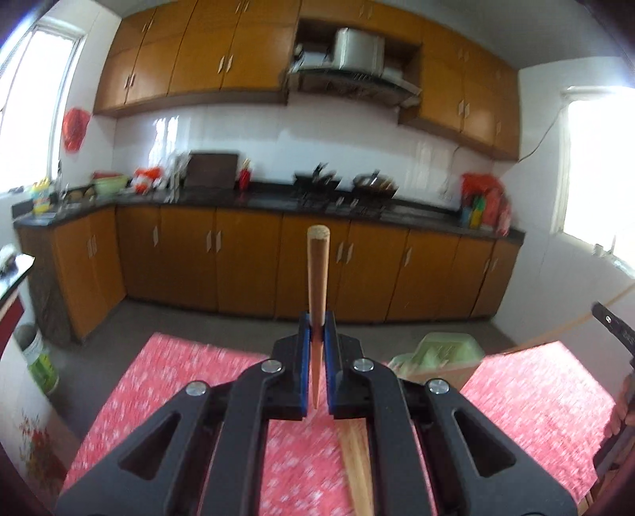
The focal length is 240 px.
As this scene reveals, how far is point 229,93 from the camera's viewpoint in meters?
1.265

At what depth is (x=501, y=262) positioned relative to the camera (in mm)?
1542

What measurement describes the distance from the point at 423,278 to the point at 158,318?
70.21 inches

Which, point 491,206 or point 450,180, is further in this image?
point 450,180

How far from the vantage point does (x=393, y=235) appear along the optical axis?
4.574ft

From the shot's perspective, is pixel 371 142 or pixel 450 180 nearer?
pixel 371 142

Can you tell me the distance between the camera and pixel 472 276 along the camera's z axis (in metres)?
1.557

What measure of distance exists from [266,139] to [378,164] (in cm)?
88.6

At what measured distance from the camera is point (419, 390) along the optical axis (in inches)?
2.72

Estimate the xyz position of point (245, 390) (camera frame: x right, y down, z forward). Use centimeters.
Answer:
(-2.1, 4.0, 6.4)

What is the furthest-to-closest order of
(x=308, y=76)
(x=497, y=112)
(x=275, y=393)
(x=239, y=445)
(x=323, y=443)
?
(x=497, y=112) → (x=308, y=76) → (x=323, y=443) → (x=275, y=393) → (x=239, y=445)

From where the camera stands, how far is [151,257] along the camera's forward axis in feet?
4.268

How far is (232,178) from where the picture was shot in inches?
65.43

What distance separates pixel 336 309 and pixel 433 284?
697 millimetres

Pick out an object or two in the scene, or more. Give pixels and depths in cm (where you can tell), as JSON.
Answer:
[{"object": "pale green container", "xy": [441, 353], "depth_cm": 31.3}, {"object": "white bucket", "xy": [38, 357]}, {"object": "red patterned cloth", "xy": [179, 377], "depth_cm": 33.6}, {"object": "dark countertop", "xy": [258, 195]}, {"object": "wooden chopstick", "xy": [318, 274]}]

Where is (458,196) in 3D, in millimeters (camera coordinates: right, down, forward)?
(1308, -578, 1917)

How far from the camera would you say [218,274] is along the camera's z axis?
4.536 ft

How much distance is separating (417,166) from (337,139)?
707 mm
